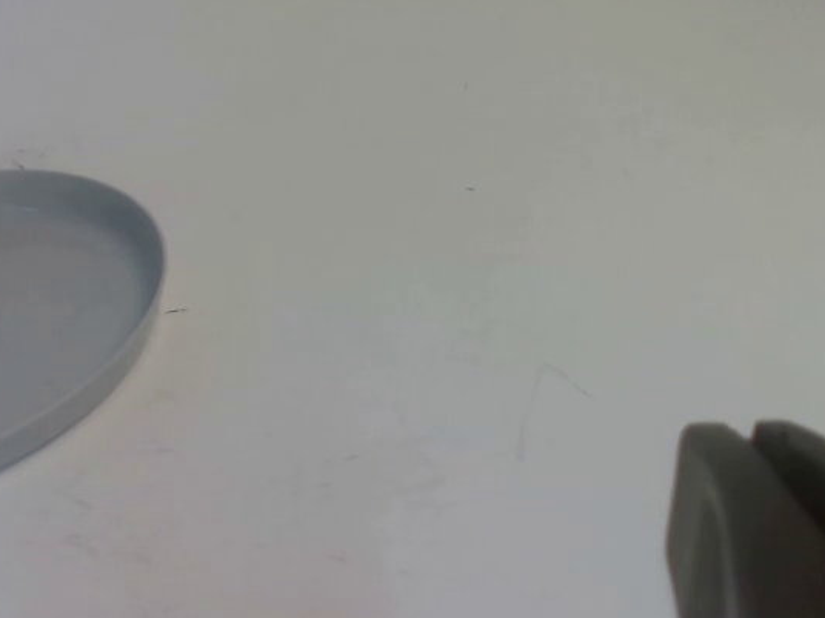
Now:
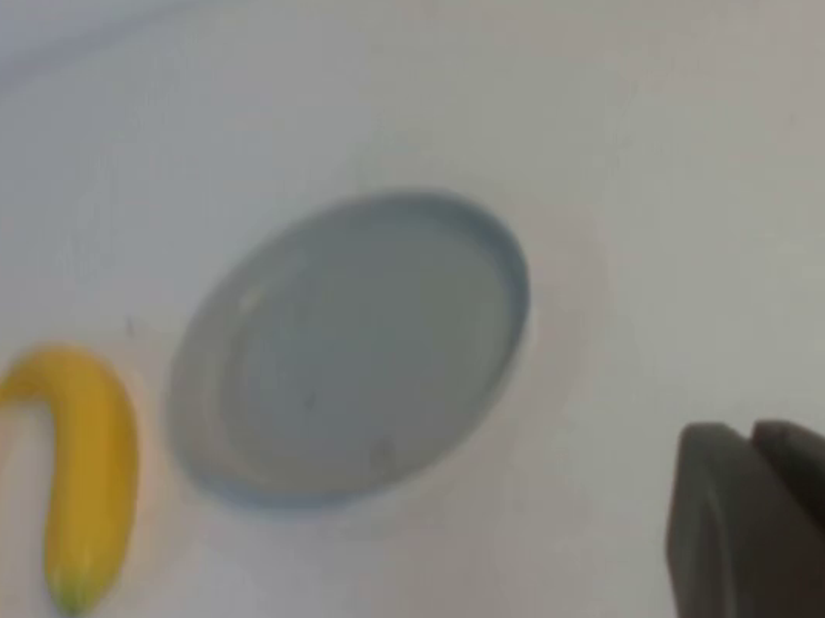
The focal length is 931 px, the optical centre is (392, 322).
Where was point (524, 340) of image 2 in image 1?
[161, 314]
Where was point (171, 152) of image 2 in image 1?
out of view
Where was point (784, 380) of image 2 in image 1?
[420, 394]
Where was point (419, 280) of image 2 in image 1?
[65, 241]
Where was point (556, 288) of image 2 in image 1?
[215, 276]
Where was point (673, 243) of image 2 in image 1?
[348, 260]
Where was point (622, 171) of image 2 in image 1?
[318, 193]
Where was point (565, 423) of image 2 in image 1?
[178, 401]
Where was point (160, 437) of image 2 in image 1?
out of view
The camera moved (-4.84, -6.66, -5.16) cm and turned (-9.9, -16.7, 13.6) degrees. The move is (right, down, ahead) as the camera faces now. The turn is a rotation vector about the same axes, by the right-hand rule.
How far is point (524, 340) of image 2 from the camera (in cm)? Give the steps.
In image 1: (161, 314)
Lens distortion: small
Corrected for the turn = (161, 314) rotated by (9.9, 16.7, -13.6) degrees = (419, 176)
Shift in y = 176 − 340 = -164 px
Pixels from centre = 176 − 322 = -146 px
Depth = (focal length × move down − pixels from centre × move ahead) ÷ shift = (931 × (-6.66) − (-146) × (-5.16)) ÷ (-164) = (-6200.46 − 753.36) ÷ (-164) = -6953.82 ÷ (-164) = 42.4 cm
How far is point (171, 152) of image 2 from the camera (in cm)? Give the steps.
In image 1: out of view, so can't triangulate
Estimated depth ≈ 70.2 cm
